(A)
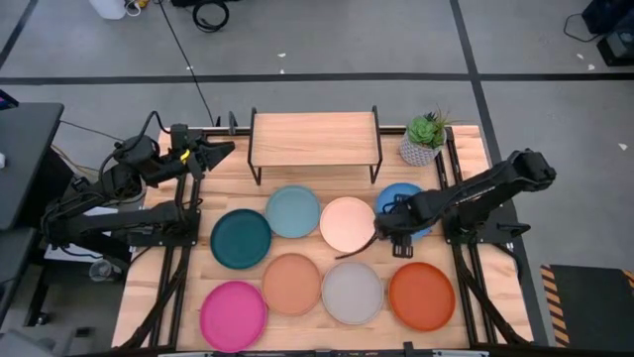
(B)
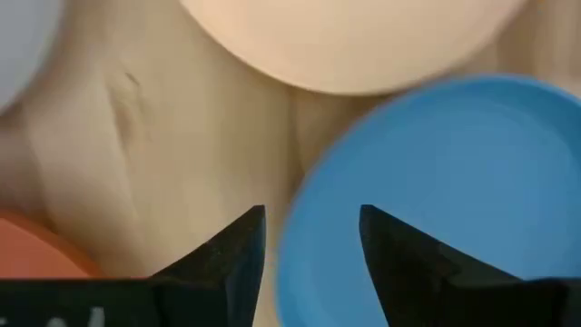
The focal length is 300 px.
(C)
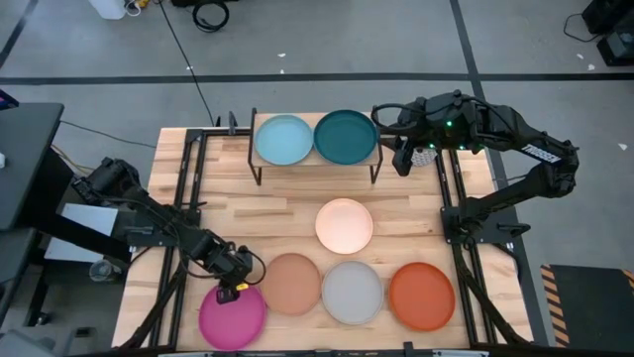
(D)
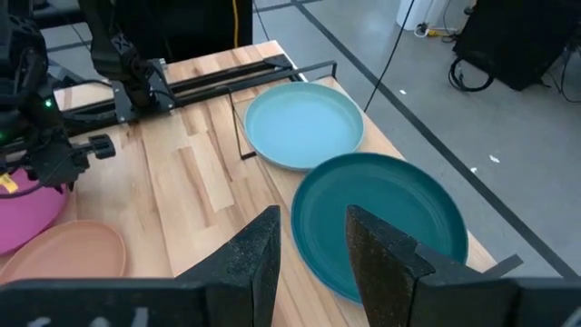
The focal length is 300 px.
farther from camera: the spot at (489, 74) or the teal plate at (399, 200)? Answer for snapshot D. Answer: the spot at (489, 74)
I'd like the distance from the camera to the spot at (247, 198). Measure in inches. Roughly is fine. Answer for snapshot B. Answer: 6 inches
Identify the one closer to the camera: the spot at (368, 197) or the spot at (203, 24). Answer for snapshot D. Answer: the spot at (368, 197)
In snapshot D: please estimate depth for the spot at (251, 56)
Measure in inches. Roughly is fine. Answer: 34 inches
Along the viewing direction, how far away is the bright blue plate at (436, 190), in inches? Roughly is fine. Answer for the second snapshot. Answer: 7 inches
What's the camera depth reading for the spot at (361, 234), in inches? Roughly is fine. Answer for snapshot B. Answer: 4 inches
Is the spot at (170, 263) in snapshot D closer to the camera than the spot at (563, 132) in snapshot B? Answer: no
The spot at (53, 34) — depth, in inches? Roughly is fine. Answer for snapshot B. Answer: 5 inches
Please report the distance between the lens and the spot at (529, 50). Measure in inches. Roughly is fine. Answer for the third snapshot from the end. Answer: 6 inches
